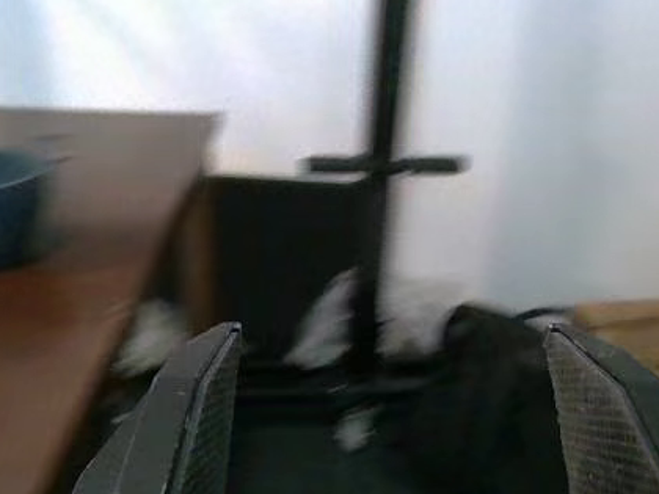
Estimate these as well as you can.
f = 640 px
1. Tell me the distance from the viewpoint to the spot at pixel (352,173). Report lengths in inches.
39.6 inches from the camera.
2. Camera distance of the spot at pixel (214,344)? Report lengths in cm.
Estimated at 9.8 centimeters.
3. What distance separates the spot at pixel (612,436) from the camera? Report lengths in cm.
Looks like 8.4 centimeters.
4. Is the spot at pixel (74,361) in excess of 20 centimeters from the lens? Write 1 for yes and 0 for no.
1
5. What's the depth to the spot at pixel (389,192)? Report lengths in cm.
About 104.1 centimeters.
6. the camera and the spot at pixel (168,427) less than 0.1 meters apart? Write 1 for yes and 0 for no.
1
